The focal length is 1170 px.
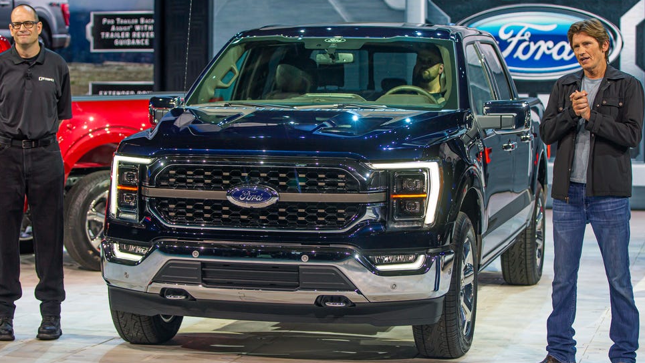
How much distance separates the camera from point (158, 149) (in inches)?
230

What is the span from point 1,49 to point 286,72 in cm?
306

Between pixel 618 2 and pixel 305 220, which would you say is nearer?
pixel 305 220

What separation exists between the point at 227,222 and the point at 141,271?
0.50 metres

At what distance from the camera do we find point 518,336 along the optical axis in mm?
6816

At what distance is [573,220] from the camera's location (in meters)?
5.72

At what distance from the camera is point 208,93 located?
7.09m

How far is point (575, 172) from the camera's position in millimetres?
5690

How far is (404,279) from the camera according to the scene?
5.52m

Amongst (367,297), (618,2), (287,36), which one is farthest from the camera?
(618,2)

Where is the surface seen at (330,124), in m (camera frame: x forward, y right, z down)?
(5.96, 0.04, -0.29)

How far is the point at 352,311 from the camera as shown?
5609 millimetres

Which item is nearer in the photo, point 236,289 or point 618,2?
point 236,289

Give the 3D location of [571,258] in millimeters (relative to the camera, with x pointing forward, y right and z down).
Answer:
(5775, 1239, 382)

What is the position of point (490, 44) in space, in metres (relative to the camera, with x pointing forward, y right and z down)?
(8.31, 1.20, -0.98)

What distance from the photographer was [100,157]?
970 centimetres

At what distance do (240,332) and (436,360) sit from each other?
1.38m

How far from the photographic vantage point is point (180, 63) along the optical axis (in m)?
15.3

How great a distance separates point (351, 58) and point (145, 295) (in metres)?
2.02

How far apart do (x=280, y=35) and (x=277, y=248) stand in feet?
6.84

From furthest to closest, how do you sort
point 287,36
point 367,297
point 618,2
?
point 618,2 → point 287,36 → point 367,297

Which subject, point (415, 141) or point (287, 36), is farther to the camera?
point (287, 36)

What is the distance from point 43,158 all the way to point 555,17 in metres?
8.91
